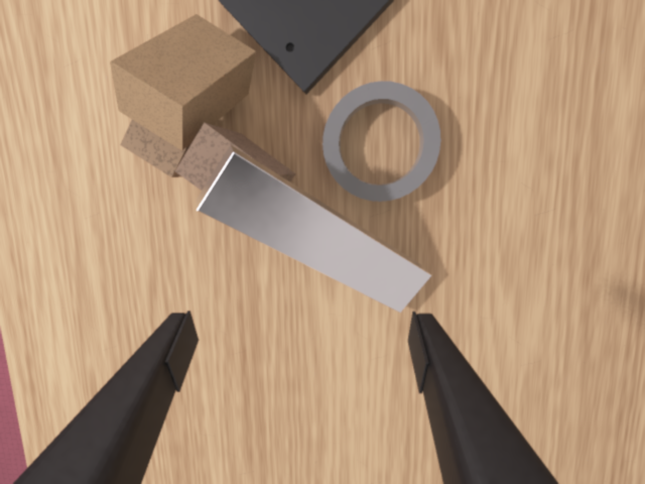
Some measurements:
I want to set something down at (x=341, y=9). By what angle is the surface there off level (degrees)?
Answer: 0
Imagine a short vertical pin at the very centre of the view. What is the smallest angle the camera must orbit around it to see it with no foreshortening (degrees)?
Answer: 77
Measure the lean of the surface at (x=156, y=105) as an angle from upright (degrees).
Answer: 48
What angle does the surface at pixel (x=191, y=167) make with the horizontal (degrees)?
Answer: 0
